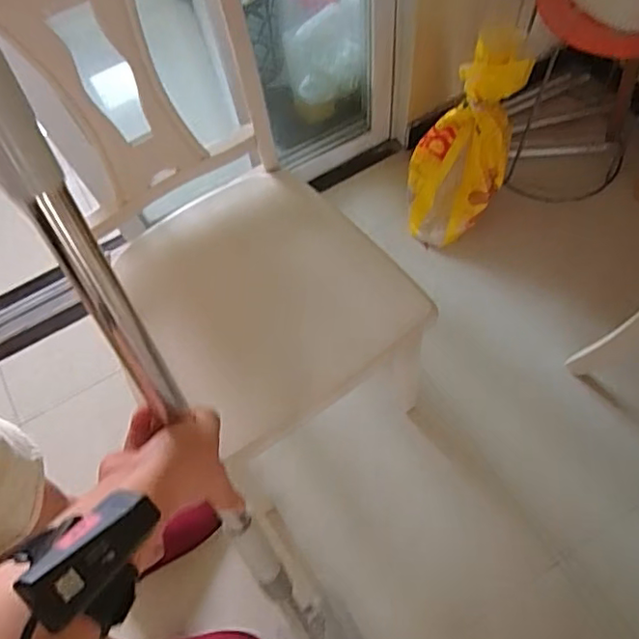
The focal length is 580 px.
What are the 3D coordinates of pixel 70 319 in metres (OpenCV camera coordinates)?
(-0.572, 0.000, 1.372)

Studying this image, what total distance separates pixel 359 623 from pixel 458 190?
0.908 m

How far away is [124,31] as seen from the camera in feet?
2.354

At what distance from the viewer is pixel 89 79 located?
743mm

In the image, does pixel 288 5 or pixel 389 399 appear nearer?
pixel 389 399

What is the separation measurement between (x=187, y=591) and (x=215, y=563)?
2.69 inches

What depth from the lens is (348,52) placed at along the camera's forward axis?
4.359 feet

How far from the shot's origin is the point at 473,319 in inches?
51.25

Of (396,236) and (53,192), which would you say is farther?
(396,236)

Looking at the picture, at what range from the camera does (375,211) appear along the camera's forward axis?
1.438m

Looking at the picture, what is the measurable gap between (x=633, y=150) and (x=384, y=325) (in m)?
0.974

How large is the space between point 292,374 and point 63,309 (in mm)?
799

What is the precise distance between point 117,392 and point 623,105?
1450 millimetres

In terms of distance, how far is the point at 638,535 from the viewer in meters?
1.145

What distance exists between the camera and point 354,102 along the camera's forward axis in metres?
1.401

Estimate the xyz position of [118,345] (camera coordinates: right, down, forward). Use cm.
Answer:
(-13.2, 1.6, 39.2)

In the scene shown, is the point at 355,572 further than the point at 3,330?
No

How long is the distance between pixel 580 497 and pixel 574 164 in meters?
0.824

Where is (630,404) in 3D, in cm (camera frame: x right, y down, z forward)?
(64.7, 17.6, 118.4)

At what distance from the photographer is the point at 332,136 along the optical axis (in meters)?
1.458

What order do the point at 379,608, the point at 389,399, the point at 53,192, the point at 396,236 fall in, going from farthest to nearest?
the point at 396,236 → the point at 389,399 → the point at 379,608 → the point at 53,192

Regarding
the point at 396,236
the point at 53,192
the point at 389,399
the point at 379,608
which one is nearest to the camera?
the point at 53,192

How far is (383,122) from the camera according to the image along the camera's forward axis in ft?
4.943
